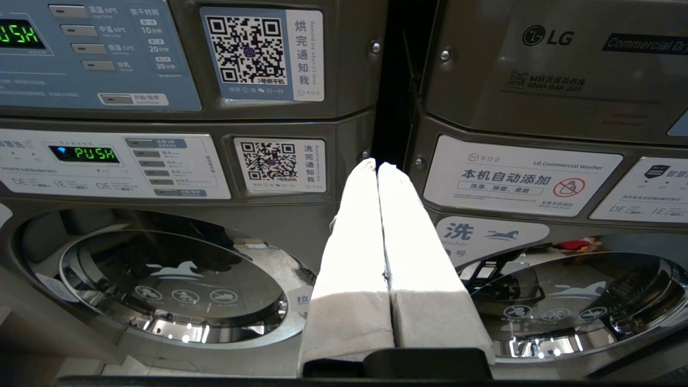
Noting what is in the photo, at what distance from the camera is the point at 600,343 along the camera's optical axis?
757 millimetres

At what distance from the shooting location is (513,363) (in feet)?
2.903

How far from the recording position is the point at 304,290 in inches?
25.47

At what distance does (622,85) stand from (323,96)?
0.257 metres

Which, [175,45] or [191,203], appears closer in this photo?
[175,45]

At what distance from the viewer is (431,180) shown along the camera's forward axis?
0.420 meters

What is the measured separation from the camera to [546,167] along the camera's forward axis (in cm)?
37.7

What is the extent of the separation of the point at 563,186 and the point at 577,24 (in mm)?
192

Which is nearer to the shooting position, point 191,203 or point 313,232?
point 191,203

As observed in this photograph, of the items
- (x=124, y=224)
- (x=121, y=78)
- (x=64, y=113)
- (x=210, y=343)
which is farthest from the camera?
(x=210, y=343)

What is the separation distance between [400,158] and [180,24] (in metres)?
0.284

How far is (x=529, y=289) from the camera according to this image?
0.621 m

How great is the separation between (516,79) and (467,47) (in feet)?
0.168

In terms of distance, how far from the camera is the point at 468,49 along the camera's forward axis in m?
0.298

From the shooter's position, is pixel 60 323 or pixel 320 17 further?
pixel 60 323

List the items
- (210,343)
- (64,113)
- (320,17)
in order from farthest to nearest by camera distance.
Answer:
(210,343) → (64,113) → (320,17)

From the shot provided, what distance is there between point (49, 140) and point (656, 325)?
1.027 meters

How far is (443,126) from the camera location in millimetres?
365

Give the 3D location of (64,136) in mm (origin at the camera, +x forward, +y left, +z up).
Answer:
(369, 291, 60)

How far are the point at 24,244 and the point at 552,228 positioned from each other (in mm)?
818

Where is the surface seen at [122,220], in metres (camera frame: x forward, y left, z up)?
(0.508, 0.318, -0.037)

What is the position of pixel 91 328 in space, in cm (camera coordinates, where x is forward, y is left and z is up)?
(89.0, 63.7, -34.0)

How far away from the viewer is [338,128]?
0.368 m
